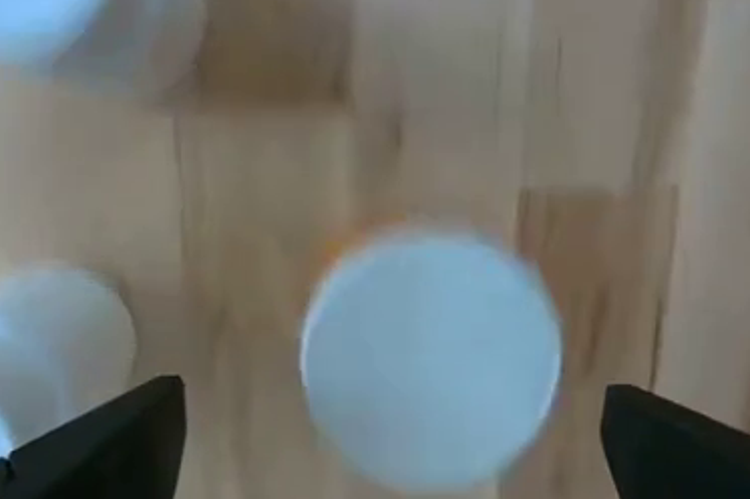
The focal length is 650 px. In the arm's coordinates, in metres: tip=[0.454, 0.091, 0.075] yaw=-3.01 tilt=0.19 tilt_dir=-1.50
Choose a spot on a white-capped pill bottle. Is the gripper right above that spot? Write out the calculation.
White-capped pill bottle: pixel (431, 359)
Going straight down, the gripper lands at: (405, 412)
Offset right in the image ≈ 0.004 m
Offset up in the image ≈ 0.010 m
Image right, in the arm's axes = (cos(yaw), sin(yaw)) = (cos(-3.01), sin(-3.01)) = (-0.991, -0.131)
Image up, in the arm's axes = (-sin(yaw), cos(yaw)) = (0.131, -0.991)
Move = offset right * image right + offset up * image up = 0.004 * (-0.991, -0.131) + 0.010 * (0.131, -0.991) = (-0.003, -0.010) m
New position = tip + move = (0.454, 0.091) + (-0.003, -0.010) = (0.451, 0.081) m
Length of the move = sqrt((-0.003)^2 + (-0.010)^2) = 0.010 m
Lined up (within 0.02 m)? 0.010 < 0.02, so yes
